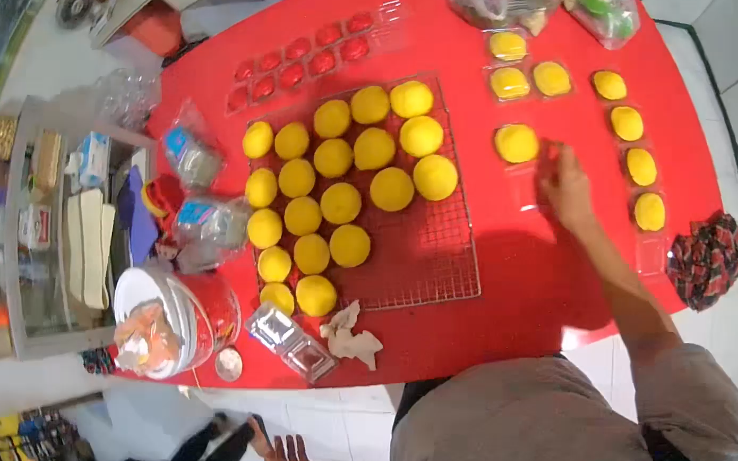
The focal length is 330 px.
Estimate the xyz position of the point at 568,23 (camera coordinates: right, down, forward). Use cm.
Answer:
(37.4, -42.3, 46.4)

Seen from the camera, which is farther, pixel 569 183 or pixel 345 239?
pixel 345 239

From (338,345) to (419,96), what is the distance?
1.436 ft

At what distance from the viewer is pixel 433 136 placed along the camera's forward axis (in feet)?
1.655

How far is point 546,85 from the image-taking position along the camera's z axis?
0.468m

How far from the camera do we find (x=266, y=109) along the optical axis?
24.53 inches

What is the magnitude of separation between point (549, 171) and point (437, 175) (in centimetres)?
17.6

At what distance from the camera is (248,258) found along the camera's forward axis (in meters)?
0.601

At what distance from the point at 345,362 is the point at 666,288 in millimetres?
608

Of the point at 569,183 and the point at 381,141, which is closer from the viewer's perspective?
the point at 569,183

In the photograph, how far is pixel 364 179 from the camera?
0.570m

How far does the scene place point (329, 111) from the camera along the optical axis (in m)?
0.559

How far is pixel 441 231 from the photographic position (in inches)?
20.27

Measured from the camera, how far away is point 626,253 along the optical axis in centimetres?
41.9

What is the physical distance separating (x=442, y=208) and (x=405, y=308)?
17.2 centimetres

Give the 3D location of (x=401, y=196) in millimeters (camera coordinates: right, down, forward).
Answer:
(51, -54, 516)

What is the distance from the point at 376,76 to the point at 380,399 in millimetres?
1264

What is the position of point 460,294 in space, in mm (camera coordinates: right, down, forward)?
(141, 101, 492)

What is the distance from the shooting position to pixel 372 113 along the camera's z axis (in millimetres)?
546

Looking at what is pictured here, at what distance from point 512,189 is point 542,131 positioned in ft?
0.391
